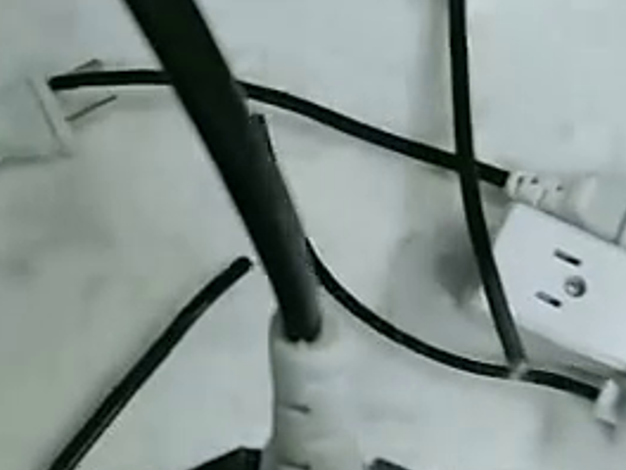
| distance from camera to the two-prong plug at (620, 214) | 0.278 m |
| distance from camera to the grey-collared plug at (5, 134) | 0.298 m |
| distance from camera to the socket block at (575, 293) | 0.264 m |
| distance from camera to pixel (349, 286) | 0.288 m |
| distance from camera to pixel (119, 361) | 0.285 m |
